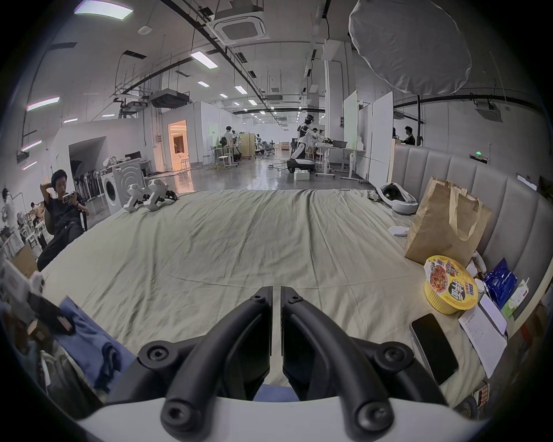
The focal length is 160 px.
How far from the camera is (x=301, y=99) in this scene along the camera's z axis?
19.188ft

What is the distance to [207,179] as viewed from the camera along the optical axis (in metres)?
4.09

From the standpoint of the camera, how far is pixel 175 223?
0.62 metres

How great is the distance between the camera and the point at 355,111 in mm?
2937

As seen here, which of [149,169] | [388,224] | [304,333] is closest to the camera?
[304,333]

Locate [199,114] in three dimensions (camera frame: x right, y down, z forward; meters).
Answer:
(-3.225, -4.507, 5.453)

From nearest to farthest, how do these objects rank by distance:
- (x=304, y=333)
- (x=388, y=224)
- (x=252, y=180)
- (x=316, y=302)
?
(x=304, y=333)
(x=316, y=302)
(x=388, y=224)
(x=252, y=180)

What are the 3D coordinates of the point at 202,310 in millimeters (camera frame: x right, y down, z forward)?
(-151, 179, 279)

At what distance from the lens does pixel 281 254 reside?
447 mm

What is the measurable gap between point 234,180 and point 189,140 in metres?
4.33

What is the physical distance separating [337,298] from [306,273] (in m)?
0.10

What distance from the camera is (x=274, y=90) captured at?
5.79 m

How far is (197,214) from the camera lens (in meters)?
0.71

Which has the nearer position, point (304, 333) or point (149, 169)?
point (304, 333)

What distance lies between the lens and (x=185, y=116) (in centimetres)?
548.2

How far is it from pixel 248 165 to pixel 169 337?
5876mm

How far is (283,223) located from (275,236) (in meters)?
0.10

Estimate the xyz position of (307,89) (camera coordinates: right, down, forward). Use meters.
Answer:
(1.342, -5.663, 5.474)

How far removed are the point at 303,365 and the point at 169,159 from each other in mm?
8288

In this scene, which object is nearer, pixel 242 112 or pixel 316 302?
pixel 316 302

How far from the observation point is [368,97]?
4.66m

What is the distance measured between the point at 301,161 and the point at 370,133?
5.850 ft

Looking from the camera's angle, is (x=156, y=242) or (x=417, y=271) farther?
(x=156, y=242)
